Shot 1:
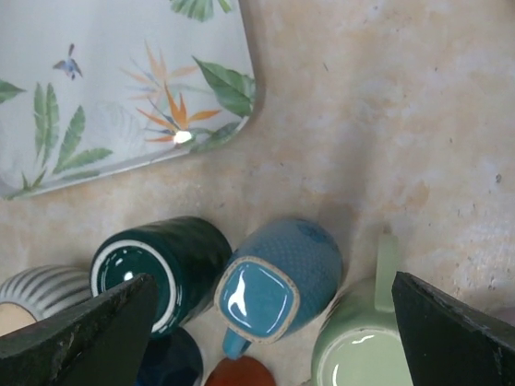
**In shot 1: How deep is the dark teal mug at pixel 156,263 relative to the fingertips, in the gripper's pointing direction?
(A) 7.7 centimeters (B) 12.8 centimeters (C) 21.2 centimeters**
(A) 7.7 centimeters

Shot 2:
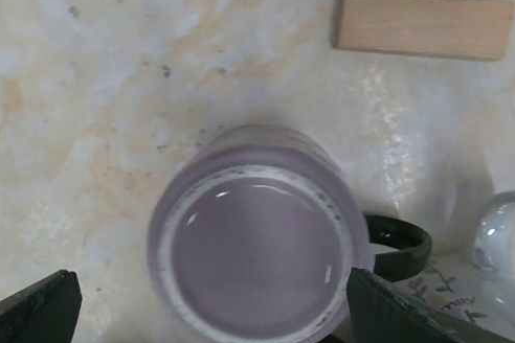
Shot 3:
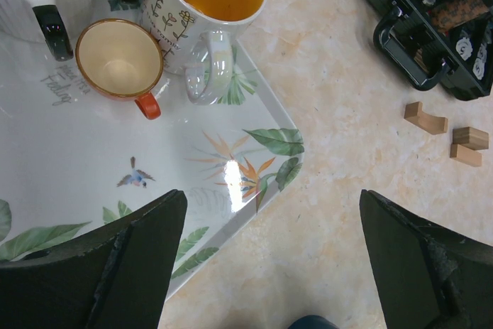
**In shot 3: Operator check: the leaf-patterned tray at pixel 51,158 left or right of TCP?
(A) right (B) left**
(B) left

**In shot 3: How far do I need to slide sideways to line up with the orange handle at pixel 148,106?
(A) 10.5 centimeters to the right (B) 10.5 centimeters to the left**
(B) 10.5 centimeters to the left

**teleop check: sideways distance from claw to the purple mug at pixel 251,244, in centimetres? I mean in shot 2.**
1.4 centimeters to the right

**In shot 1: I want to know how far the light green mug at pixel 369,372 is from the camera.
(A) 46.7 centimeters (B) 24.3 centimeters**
(B) 24.3 centimeters

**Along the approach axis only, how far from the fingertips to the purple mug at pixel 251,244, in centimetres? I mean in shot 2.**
1.6 centimeters

